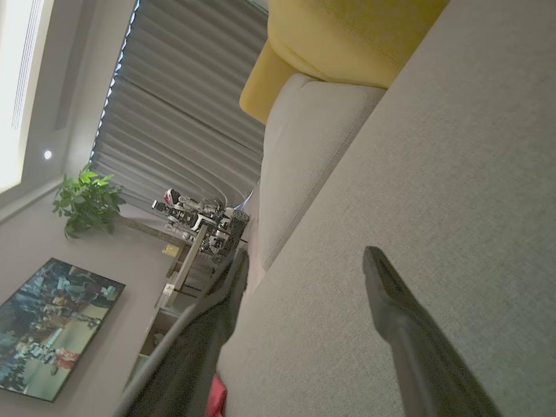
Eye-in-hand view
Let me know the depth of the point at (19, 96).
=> 252 centimetres
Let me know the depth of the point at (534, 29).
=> 20 centimetres
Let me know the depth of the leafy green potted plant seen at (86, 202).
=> 300 centimetres
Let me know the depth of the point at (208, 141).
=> 339 centimetres
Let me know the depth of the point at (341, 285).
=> 29 centimetres
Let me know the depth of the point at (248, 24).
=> 287 centimetres
